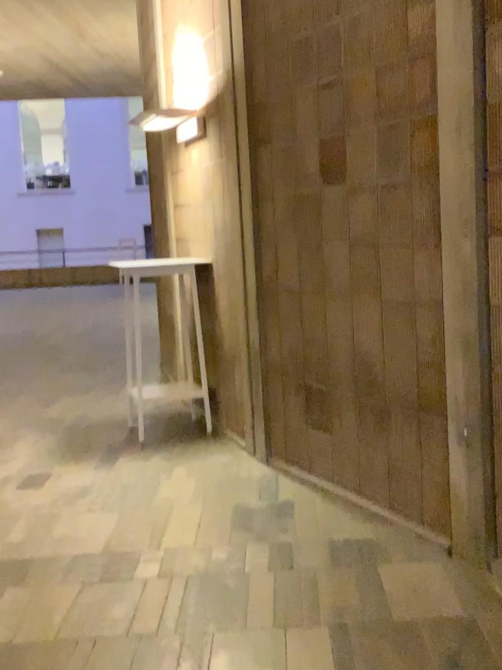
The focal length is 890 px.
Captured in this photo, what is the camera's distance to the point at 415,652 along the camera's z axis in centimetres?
293

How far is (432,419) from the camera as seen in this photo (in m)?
3.70

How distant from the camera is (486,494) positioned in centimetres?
346

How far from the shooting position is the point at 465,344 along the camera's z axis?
343 cm

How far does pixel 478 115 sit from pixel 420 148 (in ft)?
1.15

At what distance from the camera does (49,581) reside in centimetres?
372

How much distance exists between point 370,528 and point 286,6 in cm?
261

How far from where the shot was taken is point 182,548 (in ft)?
13.2

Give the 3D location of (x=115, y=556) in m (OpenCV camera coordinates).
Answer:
(-0.59, 0.97, 3.96)

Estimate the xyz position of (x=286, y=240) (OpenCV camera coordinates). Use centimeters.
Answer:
(19, -50, 467)

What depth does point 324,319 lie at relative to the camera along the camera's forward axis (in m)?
4.41

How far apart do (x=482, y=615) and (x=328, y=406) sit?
1.52 meters

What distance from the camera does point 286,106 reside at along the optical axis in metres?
4.54

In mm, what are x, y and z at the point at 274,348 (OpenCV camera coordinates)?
(132, 75, 4957)

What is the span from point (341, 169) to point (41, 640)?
2373mm

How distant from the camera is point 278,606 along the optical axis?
3.35 meters
